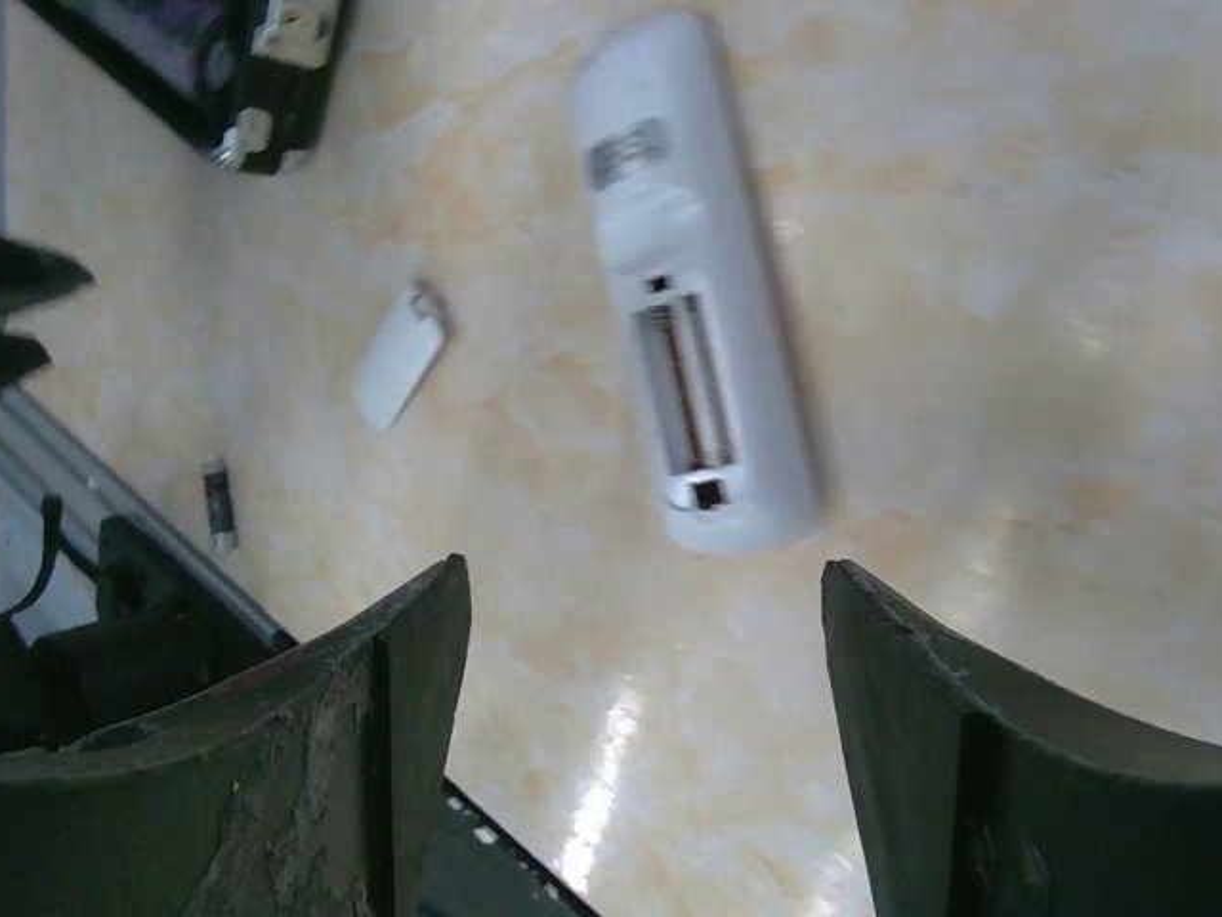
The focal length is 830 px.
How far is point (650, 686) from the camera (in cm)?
26.5
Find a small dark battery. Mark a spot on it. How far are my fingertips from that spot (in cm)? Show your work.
Where the fingertips would meet: pixel (644, 578), depth ~ 14.9 cm
Small dark battery: pixel (218, 497), depth ~ 38.7 cm
Forward = object depth - fingertip depth = 38.7 - 14.9 = 23.8 cm
Right of the fingertips ~ -20.8 cm
Down from the fingertips ~ -0.5 cm
Total distance = sqrt(forward**2 + right**2 + down**2) = sqrt(23.8**2 + (-20.8)**2 + (-0.5)**2) = 31.6 cm
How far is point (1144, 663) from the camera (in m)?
0.184
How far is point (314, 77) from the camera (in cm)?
29.3
